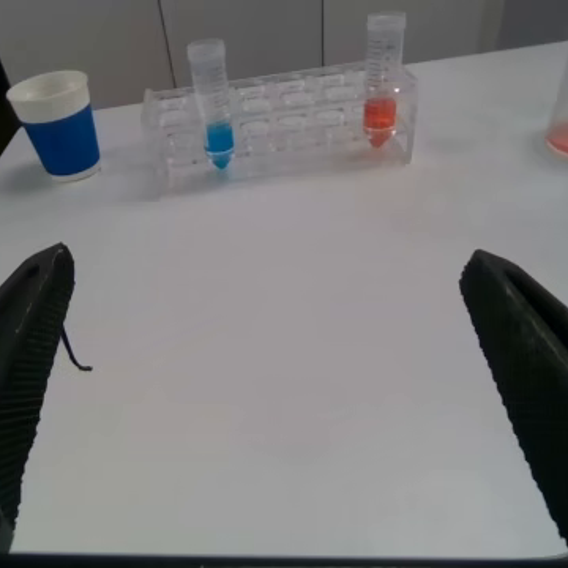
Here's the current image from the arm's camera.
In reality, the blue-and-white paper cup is 2.5 inches wide.
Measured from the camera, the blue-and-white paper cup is 18.2 inches away.
